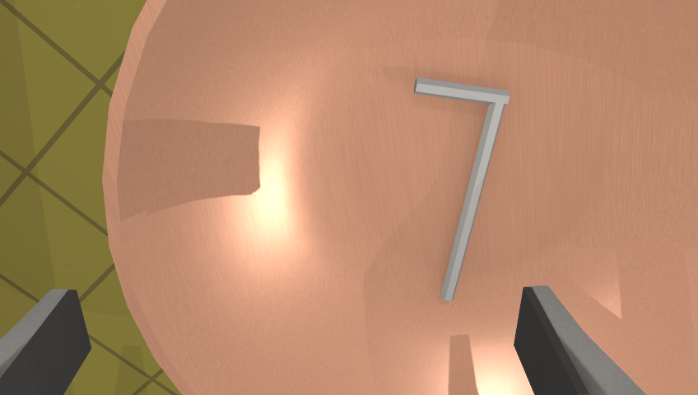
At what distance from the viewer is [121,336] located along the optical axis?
0.199 m

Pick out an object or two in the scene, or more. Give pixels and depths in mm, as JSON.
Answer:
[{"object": "hex key", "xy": [479, 166], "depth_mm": 163}, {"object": "bowl", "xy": [362, 180], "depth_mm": 170}]

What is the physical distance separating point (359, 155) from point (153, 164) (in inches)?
2.48

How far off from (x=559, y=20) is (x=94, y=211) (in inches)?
6.01

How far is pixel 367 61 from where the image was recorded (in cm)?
15.4

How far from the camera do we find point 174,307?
140 mm

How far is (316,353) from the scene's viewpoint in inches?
6.79

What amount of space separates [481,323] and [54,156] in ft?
0.488

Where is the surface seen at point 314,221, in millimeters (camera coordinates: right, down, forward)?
(-11, 8, 172)

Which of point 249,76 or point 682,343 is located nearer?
point 249,76

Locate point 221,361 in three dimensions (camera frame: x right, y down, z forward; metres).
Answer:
(-0.035, 0.045, 0.151)

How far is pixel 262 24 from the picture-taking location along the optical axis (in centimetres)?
13.0

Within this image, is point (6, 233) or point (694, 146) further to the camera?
point (6, 233)

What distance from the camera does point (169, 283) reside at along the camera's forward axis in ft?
0.455

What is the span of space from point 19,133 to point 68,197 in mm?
24

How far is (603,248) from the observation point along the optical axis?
0.179 meters

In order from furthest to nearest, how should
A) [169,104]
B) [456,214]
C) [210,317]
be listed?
[456,214] → [210,317] → [169,104]

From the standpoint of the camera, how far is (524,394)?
18.0cm
